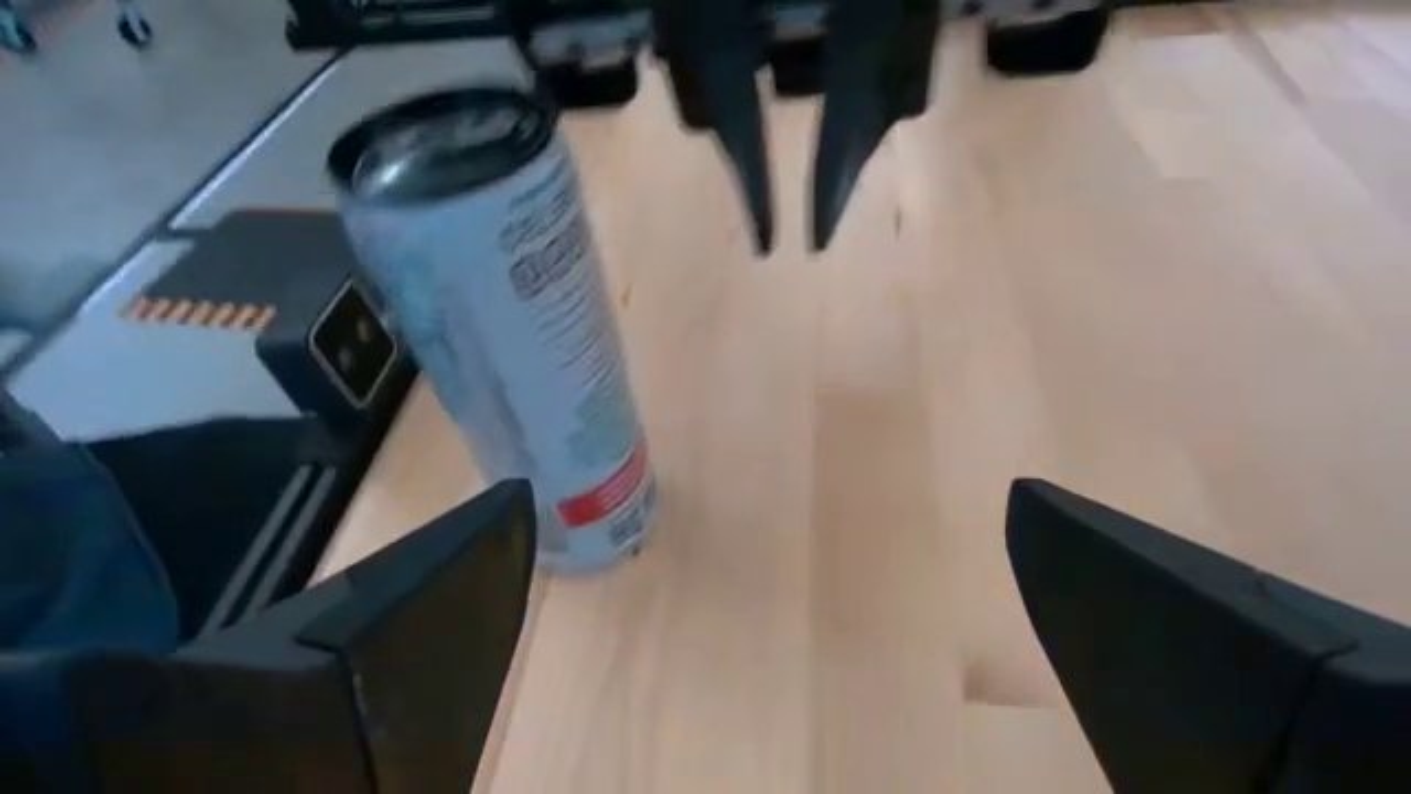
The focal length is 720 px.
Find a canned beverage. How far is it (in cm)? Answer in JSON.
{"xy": [453, 173], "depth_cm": 15.7}
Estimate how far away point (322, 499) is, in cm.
28.8
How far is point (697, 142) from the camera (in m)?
0.47
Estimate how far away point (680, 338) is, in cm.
34.1
